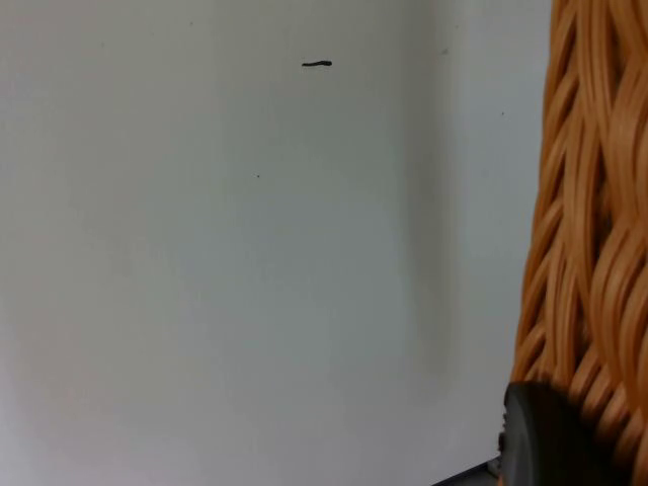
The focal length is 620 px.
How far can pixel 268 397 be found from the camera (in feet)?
1.00

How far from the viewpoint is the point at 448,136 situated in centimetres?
31.4

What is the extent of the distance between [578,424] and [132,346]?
0.683ft

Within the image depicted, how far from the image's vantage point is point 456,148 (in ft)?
1.04

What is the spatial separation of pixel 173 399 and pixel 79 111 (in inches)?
5.18

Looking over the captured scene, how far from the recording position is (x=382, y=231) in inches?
12.22

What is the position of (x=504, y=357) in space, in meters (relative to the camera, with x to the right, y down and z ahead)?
(0.101, 0.059, 0.357)

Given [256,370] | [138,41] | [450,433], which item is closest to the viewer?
[138,41]

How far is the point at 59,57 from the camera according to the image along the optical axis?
9.47 inches

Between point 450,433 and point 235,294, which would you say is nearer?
point 235,294

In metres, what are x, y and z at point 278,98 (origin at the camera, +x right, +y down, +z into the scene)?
(-0.022, -0.069, 0.277)

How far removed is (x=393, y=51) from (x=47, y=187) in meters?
0.16

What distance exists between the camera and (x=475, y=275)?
0.34 metres

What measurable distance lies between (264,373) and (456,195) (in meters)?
0.13

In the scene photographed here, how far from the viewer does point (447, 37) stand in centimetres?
30.3

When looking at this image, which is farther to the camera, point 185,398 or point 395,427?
point 395,427

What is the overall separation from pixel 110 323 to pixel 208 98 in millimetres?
105

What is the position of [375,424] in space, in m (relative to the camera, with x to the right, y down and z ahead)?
(0.025, 0.091, 0.332)

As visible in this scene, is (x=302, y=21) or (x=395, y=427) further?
(x=395, y=427)

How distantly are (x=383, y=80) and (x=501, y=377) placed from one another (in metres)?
0.18

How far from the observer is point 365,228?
0.31m

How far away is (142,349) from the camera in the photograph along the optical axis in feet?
0.90

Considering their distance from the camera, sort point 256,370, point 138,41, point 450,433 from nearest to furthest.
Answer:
point 138,41, point 256,370, point 450,433
